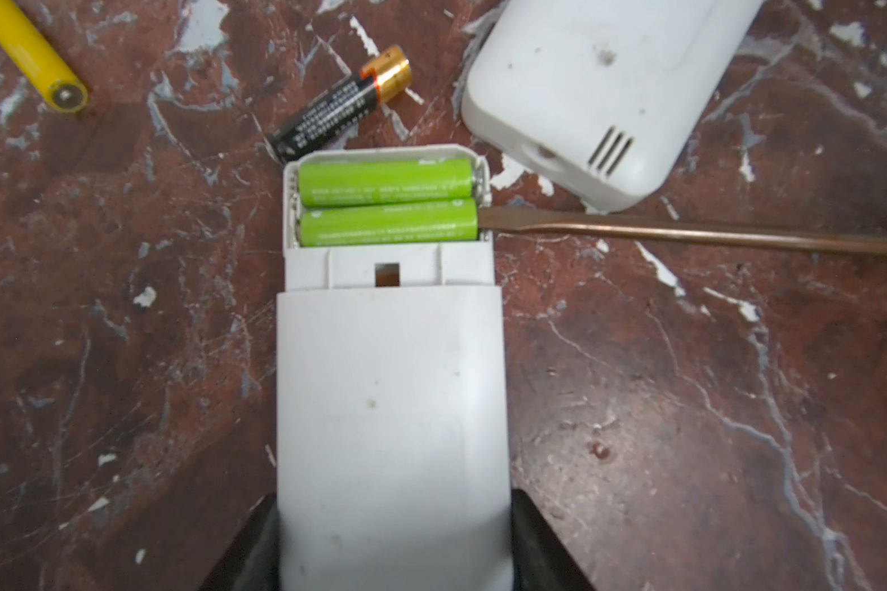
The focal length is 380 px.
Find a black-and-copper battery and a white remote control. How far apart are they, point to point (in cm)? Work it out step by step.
Black-and-copper battery: at (342, 105), depth ≈ 9.8 cm
White remote control: at (391, 408), depth ≈ 8.3 cm
Gap in the image plane ≈ 7.1 cm
Depth gap = 9.8 - 8.3 = 1.5 cm
Total distance = √(gap in the image plane² + depth gap²) = √(7.1² + 1.5²) = 7.3 cm
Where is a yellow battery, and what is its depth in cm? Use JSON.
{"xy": [23, 41], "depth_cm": 10.6}
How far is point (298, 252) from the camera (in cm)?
9.1
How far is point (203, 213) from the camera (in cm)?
10.8
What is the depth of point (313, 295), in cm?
8.7
